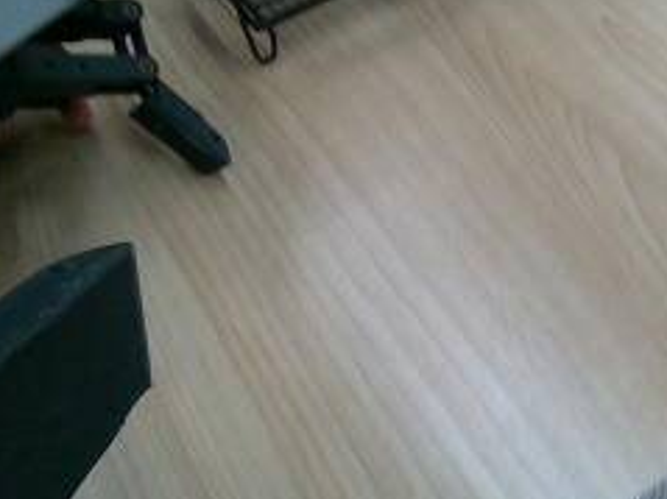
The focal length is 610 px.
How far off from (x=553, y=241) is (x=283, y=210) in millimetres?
108

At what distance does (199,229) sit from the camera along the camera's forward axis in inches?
9.81

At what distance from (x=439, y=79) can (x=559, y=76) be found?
5.6cm

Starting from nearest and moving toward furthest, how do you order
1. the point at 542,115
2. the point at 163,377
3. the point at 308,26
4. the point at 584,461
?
the point at 584,461 → the point at 163,377 → the point at 542,115 → the point at 308,26

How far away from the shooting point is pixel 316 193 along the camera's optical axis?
252mm

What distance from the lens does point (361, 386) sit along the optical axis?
0.692 feet

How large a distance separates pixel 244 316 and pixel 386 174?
0.083 metres

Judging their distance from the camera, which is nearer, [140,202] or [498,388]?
[498,388]

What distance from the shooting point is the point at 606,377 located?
0.202 metres

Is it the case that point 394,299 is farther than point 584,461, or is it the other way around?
point 394,299

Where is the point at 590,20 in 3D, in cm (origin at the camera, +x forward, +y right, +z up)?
(28.8, 12.8, 11.4)

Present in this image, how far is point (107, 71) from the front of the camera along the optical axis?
0.739 ft

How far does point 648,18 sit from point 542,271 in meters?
0.160

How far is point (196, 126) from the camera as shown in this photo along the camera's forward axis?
240mm

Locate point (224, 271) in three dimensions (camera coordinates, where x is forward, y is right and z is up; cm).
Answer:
(23.9, -4.1, -0.8)

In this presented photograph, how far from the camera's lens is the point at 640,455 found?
0.189m

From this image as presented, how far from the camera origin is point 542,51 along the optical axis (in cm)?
28.1

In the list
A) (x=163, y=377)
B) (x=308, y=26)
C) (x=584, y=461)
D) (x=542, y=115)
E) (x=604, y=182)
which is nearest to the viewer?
(x=584, y=461)

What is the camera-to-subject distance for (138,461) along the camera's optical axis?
20.7 centimetres

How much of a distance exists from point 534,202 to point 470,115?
5.2cm

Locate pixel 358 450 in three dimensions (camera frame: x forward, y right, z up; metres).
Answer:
(0.200, 0.009, -0.065)

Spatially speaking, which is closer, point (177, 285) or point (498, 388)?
point (498, 388)

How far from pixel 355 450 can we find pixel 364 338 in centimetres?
3.9
